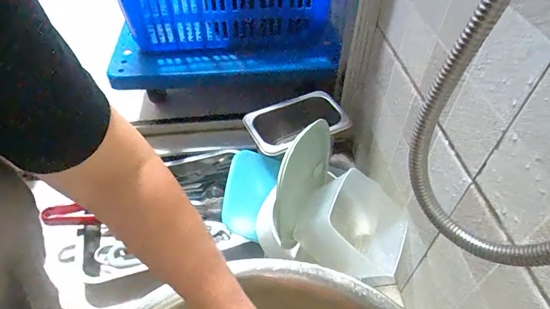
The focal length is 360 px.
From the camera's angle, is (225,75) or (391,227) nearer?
(391,227)

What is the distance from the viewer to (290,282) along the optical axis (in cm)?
45.5

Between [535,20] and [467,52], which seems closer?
[467,52]

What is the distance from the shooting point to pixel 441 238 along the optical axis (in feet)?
1.49

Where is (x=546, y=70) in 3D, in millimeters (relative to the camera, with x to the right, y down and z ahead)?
(201, -62, 270)

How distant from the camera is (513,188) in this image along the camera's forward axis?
12.32 inches

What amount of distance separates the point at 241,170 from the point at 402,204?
0.26 metres

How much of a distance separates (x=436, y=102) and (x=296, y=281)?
29.5cm

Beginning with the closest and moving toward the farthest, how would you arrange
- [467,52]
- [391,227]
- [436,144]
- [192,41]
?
1. [467,52]
2. [436,144]
3. [391,227]
4. [192,41]

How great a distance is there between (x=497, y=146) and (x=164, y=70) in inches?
23.12

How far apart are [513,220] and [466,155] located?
85 millimetres

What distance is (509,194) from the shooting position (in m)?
0.32

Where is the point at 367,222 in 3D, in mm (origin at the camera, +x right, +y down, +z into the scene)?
(146, 107, 575)

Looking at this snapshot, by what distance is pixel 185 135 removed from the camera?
77.8 centimetres

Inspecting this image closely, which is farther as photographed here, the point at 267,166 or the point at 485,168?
the point at 267,166

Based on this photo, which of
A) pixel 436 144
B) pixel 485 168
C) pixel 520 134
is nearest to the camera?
pixel 520 134

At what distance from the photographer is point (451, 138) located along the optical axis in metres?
0.40

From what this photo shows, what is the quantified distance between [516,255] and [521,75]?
0.478 feet

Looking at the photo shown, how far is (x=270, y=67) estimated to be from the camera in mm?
705

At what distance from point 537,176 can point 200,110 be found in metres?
0.65

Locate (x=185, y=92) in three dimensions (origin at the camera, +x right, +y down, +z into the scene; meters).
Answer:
(-0.187, -0.130, 0.765)

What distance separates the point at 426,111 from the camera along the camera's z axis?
0.26 m

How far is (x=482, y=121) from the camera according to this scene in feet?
1.15
